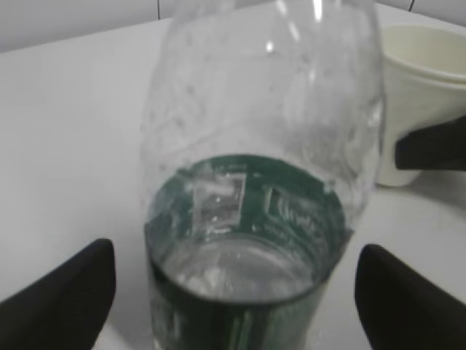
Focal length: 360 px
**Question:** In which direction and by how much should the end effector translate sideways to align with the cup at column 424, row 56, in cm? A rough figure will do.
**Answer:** Right by 13 cm.

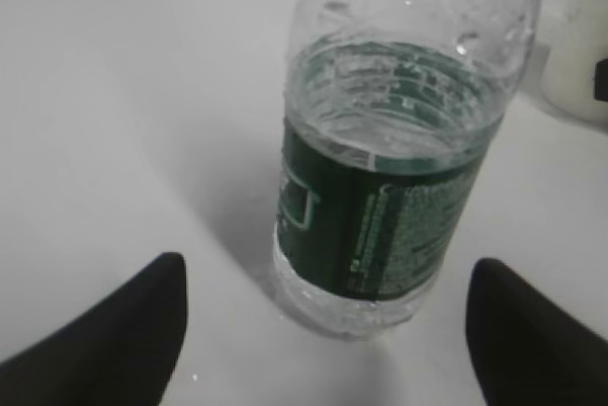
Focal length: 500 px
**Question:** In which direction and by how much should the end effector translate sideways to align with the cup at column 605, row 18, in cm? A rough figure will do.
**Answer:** Right by 14 cm.

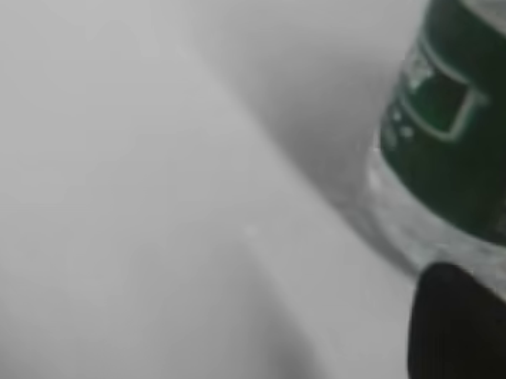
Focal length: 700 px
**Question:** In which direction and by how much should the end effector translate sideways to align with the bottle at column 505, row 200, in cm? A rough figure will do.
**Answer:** Right by 7 cm.

